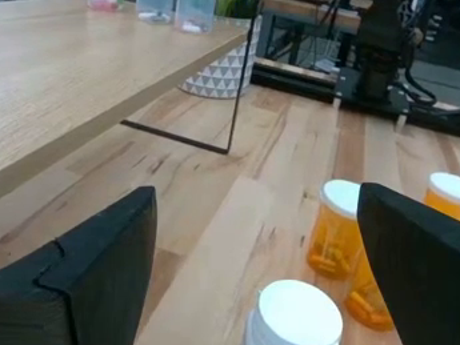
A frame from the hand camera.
<question>Subtracting the camera distance of the white cap seen at <451, 187> from that of the white bottle seen at <295, 324>, is the result positive or negative?</question>
<answer>negative</answer>
<question>With two side-by-side cameras at this spot, which would have the smaller pixel offset between views: the white bottle seen at <295, 324> or the white cap seen at <451, 187>?</question>
<answer>the white cap</answer>
<question>If the arm swaps the places of the white cap seen at <451, 187> and the white bottle seen at <295, 324>, which way does the white bottle seen at <295, 324> travel in the image, right or left?</question>
<answer>right</answer>
<question>Suppose the white cap seen at <451, 187> and a cup placed at the exact middle of the image trade positions. Which way does the white cap seen at <451, 187> travel, right or left?</question>
<answer>left</answer>
<question>Starting a slow upward pan at the bottom of the picture, which would a viewer see before the other: the white cap seen at <451, 187> or the white bottle seen at <295, 324>?</question>
<answer>the white bottle</answer>
